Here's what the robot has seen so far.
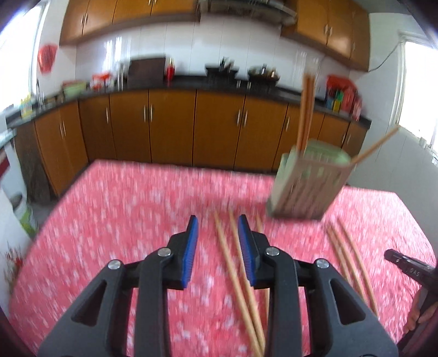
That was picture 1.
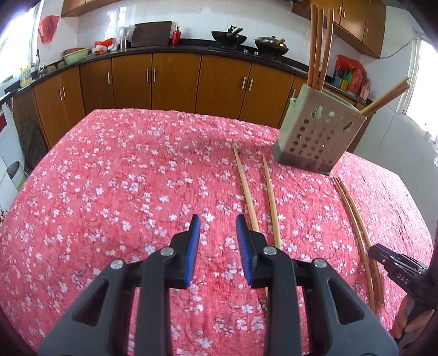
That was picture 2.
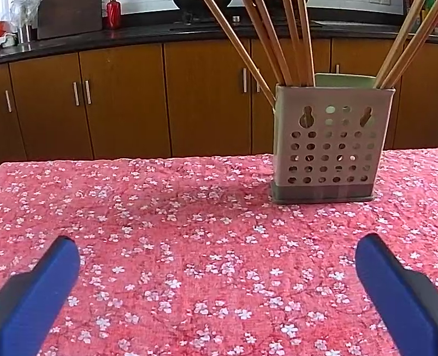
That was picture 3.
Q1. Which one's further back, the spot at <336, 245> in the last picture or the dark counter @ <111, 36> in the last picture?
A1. the dark counter @ <111, 36> in the last picture

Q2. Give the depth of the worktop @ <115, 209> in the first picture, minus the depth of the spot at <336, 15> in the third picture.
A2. -158.2 cm

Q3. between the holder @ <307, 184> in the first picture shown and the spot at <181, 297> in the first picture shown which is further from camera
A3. the holder @ <307, 184> in the first picture shown

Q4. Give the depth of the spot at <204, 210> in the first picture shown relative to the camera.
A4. 31.0 cm

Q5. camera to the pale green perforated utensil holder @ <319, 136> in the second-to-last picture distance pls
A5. 23.8 cm

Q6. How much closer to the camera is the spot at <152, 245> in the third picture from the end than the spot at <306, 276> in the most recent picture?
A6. 6.3 cm

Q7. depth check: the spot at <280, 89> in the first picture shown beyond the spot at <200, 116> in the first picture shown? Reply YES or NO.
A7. YES

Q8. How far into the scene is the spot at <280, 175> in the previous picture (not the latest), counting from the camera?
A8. 26.3 cm

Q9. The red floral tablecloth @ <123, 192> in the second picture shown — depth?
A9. 18.8 cm

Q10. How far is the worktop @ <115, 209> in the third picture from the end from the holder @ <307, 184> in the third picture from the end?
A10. 35.1 cm

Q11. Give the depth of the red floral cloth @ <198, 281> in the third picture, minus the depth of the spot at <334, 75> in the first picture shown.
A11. -120.9 cm

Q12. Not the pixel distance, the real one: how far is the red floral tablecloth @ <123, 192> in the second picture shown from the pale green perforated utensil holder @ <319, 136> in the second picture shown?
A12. 30.4 cm

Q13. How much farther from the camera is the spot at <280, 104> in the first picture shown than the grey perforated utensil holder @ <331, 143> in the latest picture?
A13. 88.7 cm

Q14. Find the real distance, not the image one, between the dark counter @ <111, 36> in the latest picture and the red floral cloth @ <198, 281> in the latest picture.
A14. 146.0 cm

